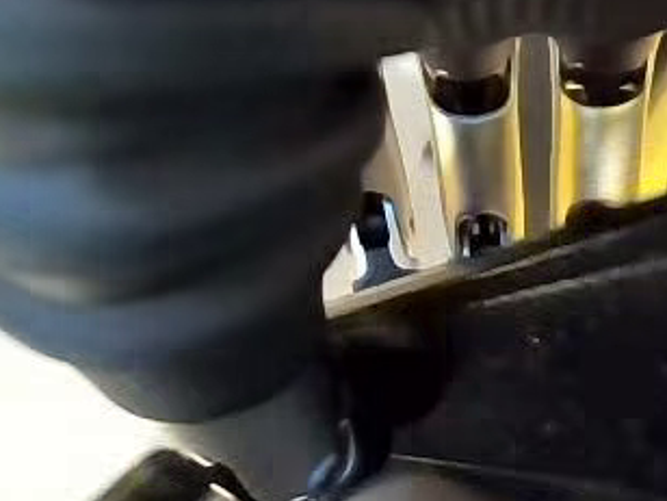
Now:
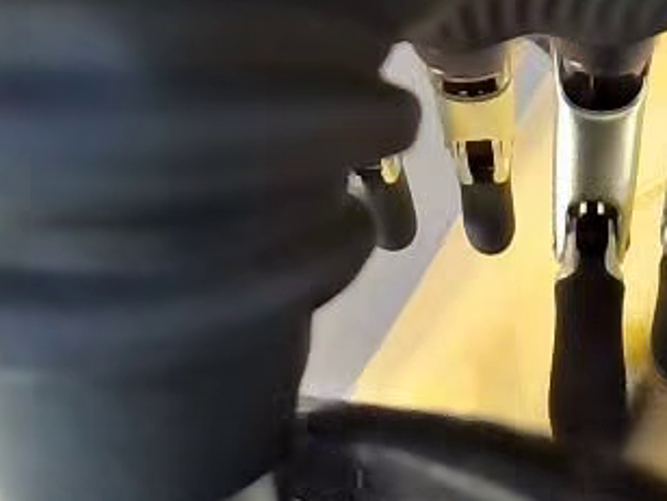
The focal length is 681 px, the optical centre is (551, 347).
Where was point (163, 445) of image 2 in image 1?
on the gripper
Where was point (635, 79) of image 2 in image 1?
on the gripper
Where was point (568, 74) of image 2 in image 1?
on the gripper
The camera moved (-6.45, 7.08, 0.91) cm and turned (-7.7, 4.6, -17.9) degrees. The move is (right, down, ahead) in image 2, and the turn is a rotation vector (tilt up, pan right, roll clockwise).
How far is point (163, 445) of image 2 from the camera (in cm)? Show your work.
Match in image 1: it moves with the camera, so can't triangulate
Depth ≈ 6.6 cm
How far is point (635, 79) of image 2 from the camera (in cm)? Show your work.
Match in image 1: it moves with the camera, so can't triangulate
Depth ≈ 12.9 cm
